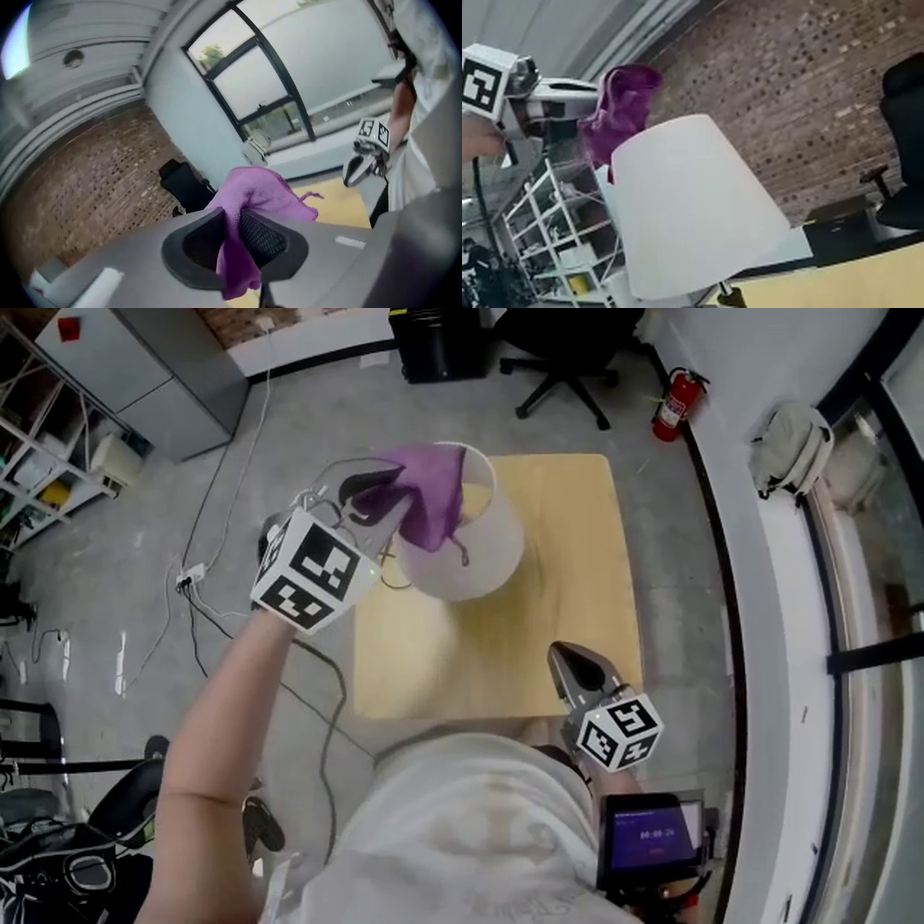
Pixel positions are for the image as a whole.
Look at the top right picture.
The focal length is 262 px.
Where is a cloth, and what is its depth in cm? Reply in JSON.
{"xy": [626, 101], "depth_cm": 31.6}
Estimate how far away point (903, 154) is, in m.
1.338
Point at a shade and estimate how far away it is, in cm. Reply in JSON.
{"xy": [687, 200], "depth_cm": 25.4}
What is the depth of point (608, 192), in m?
2.346
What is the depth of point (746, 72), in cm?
205.1
